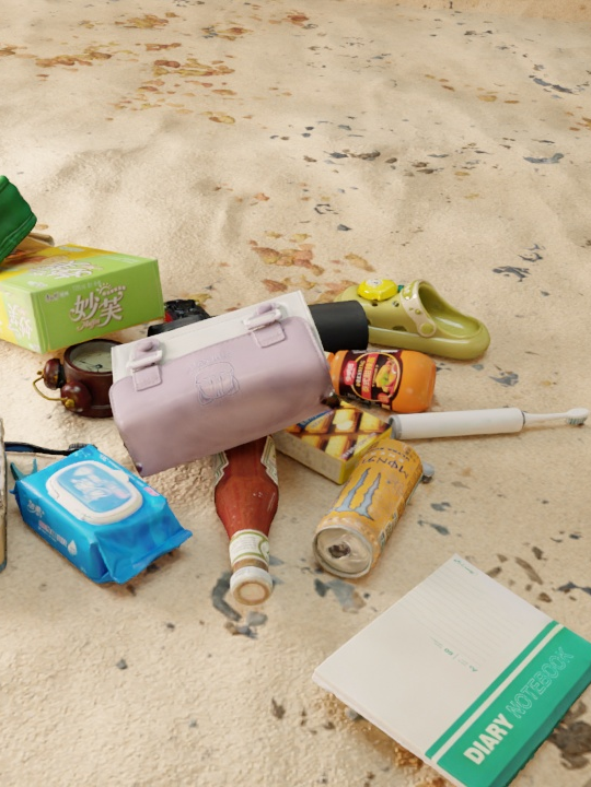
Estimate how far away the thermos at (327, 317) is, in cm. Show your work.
Edges: (147, 334), (368, 322)
Actual size across the line of sight ≈ 24.5 cm
Size in pixels = √((368 - 147)² + (334 - 322)²) = 221 px
Focal length ≈ 1000 px
Depth = focal length × actual size / size in pixels = 1000 × 24.5 / 221 = 110.9 cm
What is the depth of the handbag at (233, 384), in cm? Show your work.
Edges: (112, 416), (322, 346)
Actual size across the line of sight ≈ 20.7 cm
Size in pixels = √((322 - 112)² + (416 - 346)²) = 221 px
Depth = focal length × actual size / size in pixels = 1000 × 20.7 / 221 = 93.7 cm
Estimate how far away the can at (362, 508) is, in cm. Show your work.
Edges: (400, 441), (332, 574)
Actual size across the line of sight ≈ 13.5 cm
Size in pixels = √((400 - 332)² + (574 - 441)²) = 149 px
Depth = focal length × actual size / size in pixels = 1000 × 13.5 / 149 = 90.6 cm
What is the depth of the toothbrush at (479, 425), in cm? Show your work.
Edges: (391, 428), (588, 415)
Actual size across the line of sight ≈ 20.7 cm
Size in pixels = √((588 - 391)² + (428 - 415)²) = 197 px
Depth = focal length × actual size / size in pixels = 1000 × 20.7 / 197 = 105.1 cm
